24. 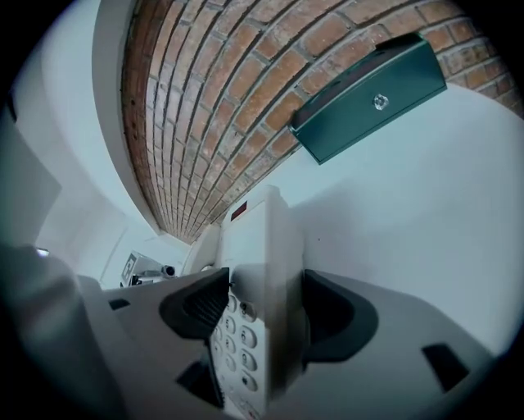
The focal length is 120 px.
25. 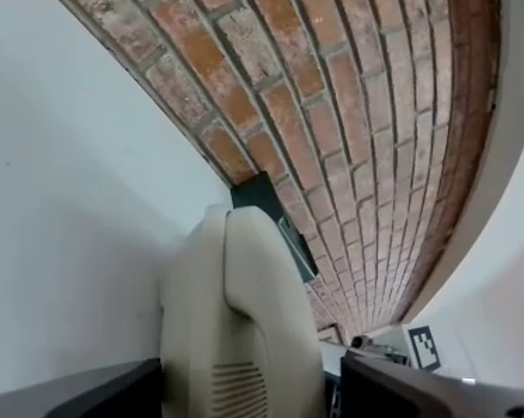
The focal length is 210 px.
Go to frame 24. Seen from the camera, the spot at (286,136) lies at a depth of 29.6 cm.
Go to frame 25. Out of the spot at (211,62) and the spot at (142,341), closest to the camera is the spot at (142,341).
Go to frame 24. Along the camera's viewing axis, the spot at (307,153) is 25.6 cm out.
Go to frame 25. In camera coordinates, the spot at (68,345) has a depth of 8.1 cm.
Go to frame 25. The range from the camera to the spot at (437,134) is 44.6 cm.
